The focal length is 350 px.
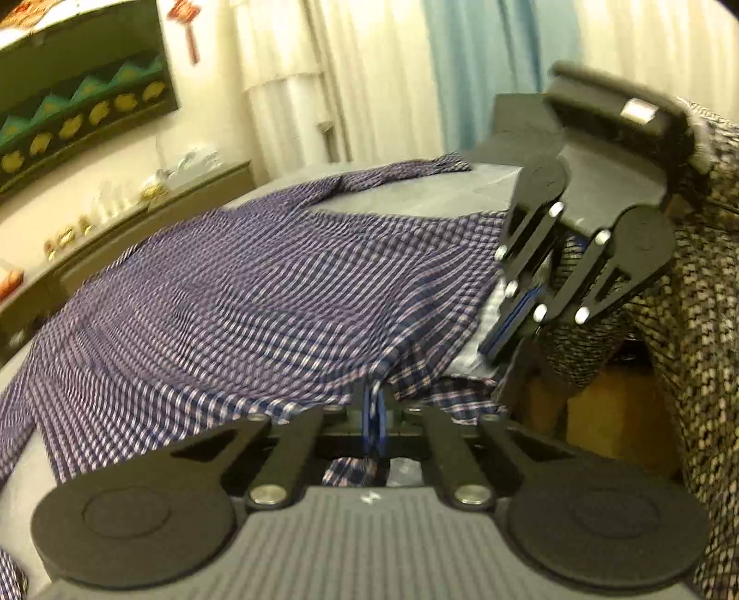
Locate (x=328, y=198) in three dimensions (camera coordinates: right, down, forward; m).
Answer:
(-0.077, -0.208, 0.580)

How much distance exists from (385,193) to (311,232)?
0.181 metres

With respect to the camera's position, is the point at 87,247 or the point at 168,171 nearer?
the point at 87,247

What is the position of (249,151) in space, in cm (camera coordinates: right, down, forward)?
(-78.4, -105.5, 192.7)

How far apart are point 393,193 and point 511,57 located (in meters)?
1.380

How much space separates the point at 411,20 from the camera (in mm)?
1251

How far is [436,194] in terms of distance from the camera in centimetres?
52.4

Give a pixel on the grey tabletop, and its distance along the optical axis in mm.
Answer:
(407, 194), 534 mm

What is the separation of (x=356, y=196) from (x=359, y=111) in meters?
1.561

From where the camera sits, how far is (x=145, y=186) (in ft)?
4.754

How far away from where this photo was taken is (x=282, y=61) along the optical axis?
144.9cm

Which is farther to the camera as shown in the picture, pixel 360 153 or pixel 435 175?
pixel 360 153

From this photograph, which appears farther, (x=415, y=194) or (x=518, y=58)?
(x=518, y=58)

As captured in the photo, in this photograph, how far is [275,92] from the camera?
5.184ft

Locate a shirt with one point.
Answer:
(240,286)

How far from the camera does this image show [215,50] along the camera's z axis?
1451 millimetres

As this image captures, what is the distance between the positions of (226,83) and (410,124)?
115.8cm

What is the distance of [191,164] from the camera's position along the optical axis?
62.90 inches

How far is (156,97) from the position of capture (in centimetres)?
126.1
